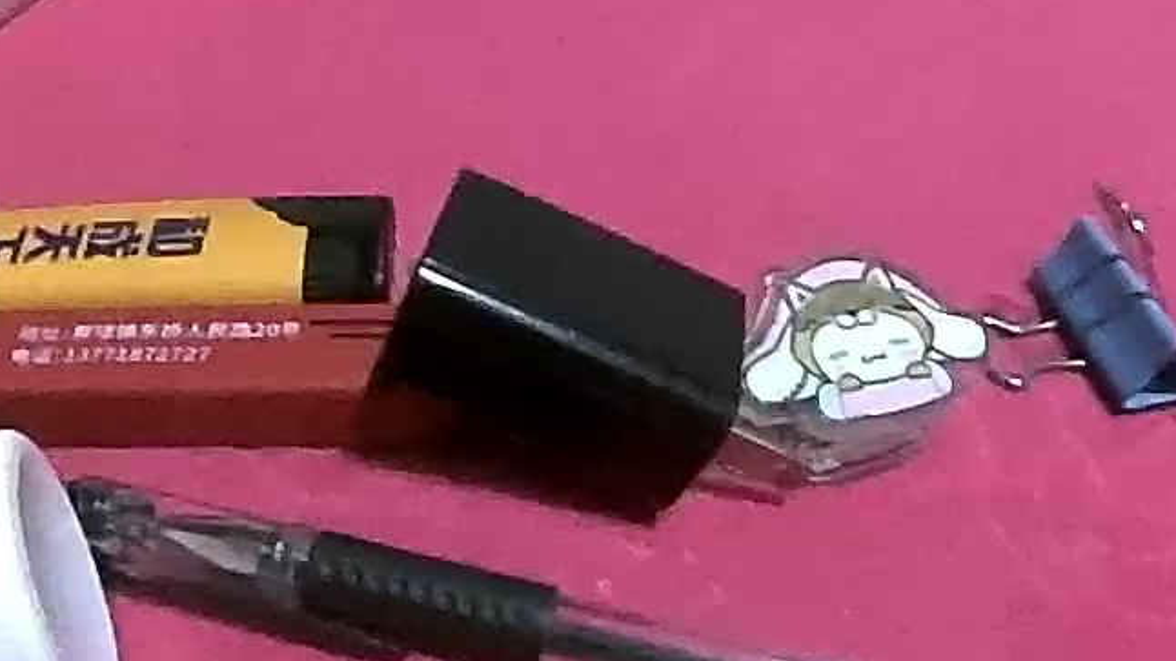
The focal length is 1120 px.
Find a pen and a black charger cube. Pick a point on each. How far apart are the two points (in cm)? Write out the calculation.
Pen: pixel (627, 645), depth ≈ 12.8 cm
Black charger cube: pixel (574, 357), depth ≈ 12.9 cm
Offset across the image ≈ 3.4 cm
Depth offset = 12.9 - 12.8 = 0.1 cm
Total distance = √(offset across the image² + depth offset²) = √(3.4² + 0.1²) = 3.4 cm
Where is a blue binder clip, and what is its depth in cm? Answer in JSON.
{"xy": [1120, 326], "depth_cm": 15.8}
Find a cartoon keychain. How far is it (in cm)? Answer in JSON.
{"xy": [854, 352], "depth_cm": 14.7}
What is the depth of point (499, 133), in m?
0.199
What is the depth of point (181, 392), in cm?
14.7
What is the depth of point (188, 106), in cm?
20.6
